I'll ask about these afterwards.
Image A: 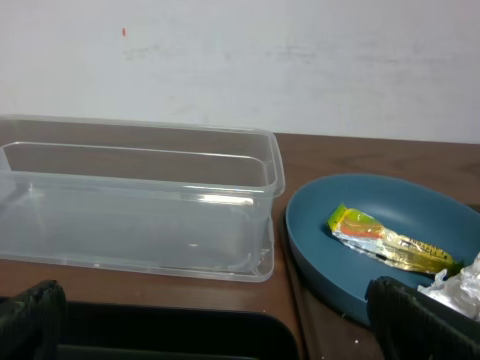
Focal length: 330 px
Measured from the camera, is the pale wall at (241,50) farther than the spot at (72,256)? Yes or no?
Yes.
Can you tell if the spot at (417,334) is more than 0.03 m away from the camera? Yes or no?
Yes.
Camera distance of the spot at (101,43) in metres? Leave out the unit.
0.533
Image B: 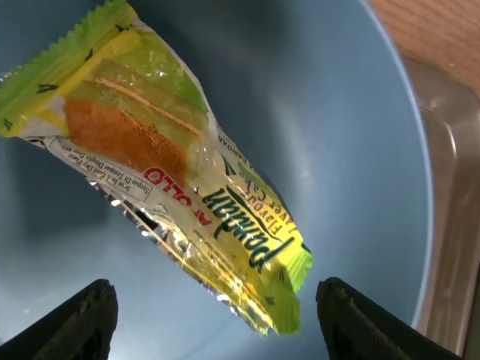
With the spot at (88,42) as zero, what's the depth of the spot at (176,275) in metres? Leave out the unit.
0.043
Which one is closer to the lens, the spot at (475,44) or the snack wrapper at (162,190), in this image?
snack wrapper at (162,190)
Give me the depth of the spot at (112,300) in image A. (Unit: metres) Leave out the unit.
0.275
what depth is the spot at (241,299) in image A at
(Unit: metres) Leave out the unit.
0.289
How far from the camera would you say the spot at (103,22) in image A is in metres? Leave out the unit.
0.518
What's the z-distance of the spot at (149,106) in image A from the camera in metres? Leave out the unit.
0.586
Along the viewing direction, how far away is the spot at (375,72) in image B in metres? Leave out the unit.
0.111
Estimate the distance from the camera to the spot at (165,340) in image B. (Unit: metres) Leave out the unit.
0.135
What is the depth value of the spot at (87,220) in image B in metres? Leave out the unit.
0.115
